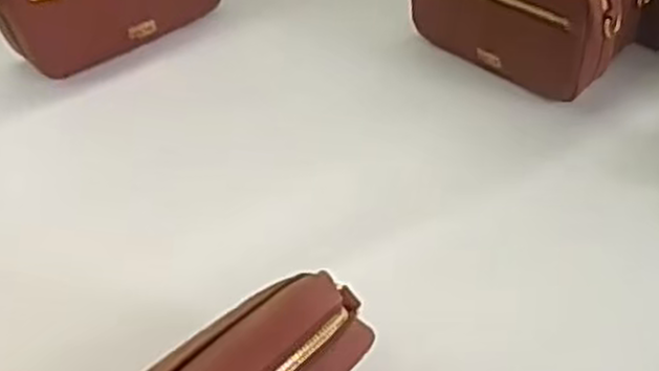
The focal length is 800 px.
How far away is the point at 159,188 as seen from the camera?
0.747m

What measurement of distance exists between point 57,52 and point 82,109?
0.178 ft

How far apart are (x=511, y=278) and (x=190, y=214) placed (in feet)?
0.936

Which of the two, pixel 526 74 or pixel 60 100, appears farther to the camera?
pixel 60 100

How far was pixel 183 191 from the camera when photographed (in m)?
0.746

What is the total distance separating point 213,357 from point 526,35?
396 millimetres

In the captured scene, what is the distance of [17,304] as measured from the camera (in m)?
0.682

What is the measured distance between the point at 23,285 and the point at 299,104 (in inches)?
10.76

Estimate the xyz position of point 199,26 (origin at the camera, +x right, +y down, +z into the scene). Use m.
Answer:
(-0.113, -0.145, 0.813)

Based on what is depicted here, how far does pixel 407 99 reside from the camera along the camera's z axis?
746mm

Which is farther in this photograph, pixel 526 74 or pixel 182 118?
pixel 182 118

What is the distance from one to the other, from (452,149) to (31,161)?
13.97 inches

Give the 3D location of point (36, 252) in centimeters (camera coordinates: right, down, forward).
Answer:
(-23.0, 5.7, 71.2)

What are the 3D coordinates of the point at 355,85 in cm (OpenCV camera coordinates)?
(2.8, -9.1, 76.7)

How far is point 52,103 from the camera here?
77.7 centimetres

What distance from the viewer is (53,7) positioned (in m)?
0.722

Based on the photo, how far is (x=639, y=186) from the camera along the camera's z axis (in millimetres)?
621

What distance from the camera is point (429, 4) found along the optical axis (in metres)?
0.730

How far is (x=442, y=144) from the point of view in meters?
0.718

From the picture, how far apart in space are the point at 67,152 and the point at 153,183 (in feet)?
0.246
